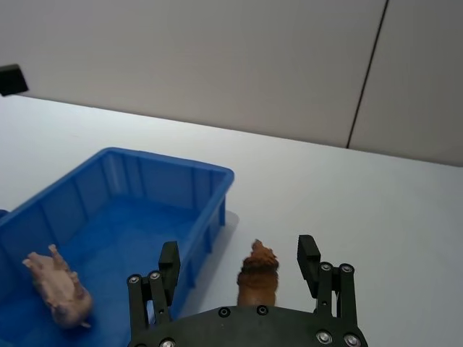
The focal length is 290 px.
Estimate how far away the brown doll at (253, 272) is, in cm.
23.7
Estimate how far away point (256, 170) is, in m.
0.470
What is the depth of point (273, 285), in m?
0.229
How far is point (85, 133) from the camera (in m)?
0.556
